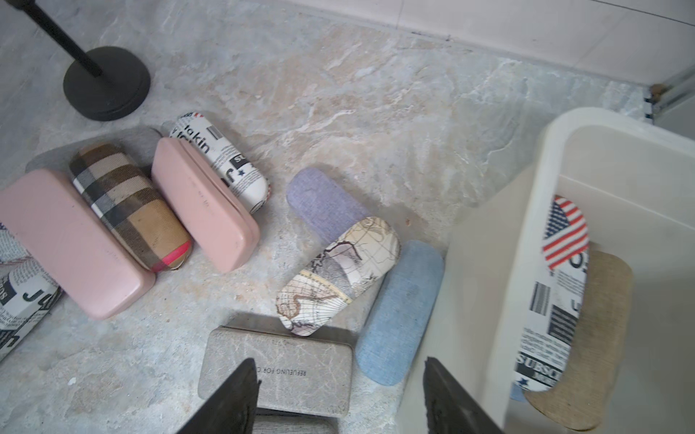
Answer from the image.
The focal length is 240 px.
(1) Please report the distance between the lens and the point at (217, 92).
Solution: About 15.1 inches.
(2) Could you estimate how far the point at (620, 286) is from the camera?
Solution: About 8.9 inches.
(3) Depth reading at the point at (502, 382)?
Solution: About 5.2 inches.
